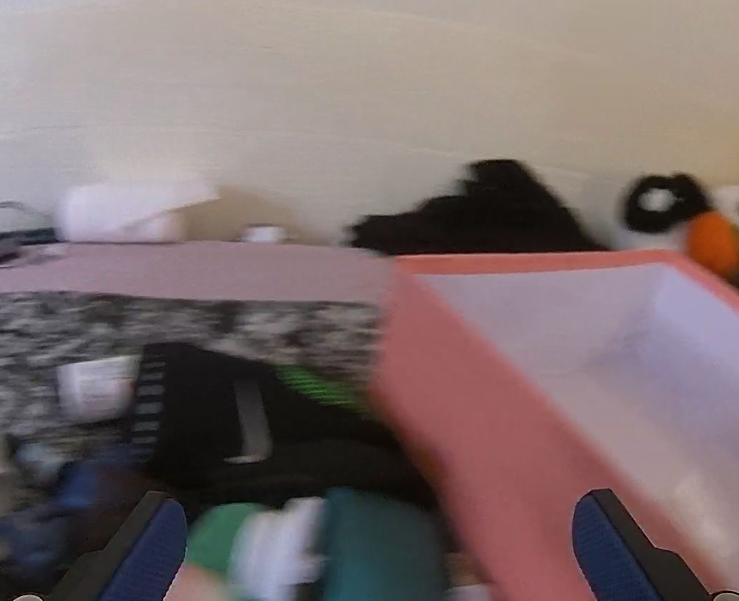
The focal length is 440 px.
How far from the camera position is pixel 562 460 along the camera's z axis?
194 mm

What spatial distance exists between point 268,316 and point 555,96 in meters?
0.51

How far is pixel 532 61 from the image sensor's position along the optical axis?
24.57 inches

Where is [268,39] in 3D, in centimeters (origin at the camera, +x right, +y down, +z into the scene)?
(-13.2, -34.0, 59.1)

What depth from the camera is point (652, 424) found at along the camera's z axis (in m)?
0.39

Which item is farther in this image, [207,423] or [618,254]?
[618,254]

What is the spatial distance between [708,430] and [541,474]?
0.31 m

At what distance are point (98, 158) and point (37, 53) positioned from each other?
19.5 centimetres

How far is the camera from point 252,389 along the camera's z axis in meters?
0.31

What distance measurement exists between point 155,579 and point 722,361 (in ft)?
1.55

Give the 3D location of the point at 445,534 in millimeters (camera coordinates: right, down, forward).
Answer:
(43, 134, 267)

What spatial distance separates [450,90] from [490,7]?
0.435 ft

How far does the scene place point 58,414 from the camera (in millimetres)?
322

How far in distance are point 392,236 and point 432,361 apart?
1.212ft

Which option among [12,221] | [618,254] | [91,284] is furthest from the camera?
[12,221]

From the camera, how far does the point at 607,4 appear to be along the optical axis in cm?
58.4

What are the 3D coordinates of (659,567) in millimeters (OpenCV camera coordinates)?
(50, 45, 68)

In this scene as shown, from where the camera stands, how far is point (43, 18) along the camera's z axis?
1.738 feet

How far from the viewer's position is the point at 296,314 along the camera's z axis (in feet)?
1.57

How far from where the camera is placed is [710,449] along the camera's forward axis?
0.37m

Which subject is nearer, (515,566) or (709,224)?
(515,566)

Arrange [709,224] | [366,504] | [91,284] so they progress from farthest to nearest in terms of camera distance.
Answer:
[709,224] > [91,284] > [366,504]

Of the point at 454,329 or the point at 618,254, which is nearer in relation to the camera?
the point at 454,329
